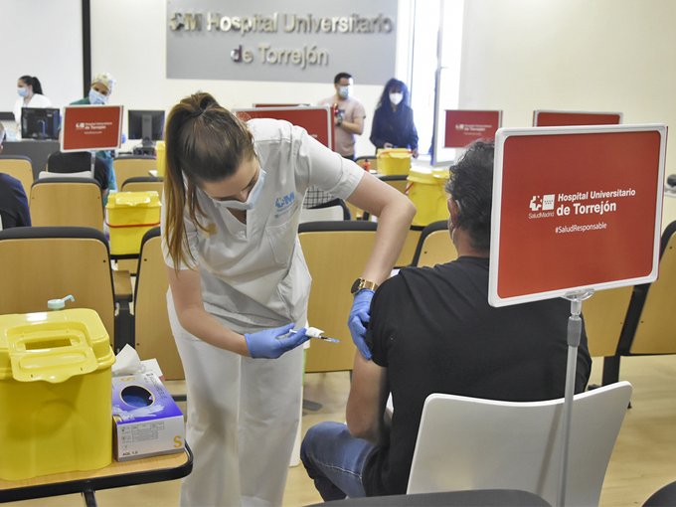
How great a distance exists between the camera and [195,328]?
5.94 ft

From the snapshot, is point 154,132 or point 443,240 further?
point 154,132

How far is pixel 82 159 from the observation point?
5.46 m

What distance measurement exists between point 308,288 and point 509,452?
899 mm

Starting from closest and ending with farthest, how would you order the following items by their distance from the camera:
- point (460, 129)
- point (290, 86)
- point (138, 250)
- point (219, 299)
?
1. point (219, 299)
2. point (138, 250)
3. point (460, 129)
4. point (290, 86)

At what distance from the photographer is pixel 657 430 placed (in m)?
3.07

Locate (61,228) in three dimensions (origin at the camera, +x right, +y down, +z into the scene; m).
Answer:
(-0.87, -0.08, 2.45)

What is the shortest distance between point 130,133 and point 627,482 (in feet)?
20.2

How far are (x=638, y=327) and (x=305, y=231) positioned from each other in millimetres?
1346

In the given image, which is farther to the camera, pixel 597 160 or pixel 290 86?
pixel 290 86

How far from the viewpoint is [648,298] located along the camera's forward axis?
291 centimetres

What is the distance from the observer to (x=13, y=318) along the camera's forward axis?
1.43m

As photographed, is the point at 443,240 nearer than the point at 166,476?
No

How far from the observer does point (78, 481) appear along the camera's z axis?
1354mm

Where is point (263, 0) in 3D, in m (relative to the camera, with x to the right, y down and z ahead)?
(-0.97, -3.32, 10.22)

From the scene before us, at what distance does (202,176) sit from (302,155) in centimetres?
34

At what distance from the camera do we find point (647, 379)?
3.64 m

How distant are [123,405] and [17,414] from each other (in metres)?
0.24

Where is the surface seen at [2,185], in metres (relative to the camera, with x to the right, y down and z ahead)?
(-1.37, -0.28, 3.18)

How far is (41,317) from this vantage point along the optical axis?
145 cm

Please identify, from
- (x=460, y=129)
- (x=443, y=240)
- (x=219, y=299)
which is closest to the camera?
(x=219, y=299)

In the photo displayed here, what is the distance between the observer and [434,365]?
53.1 inches

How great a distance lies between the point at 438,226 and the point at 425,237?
0.07m
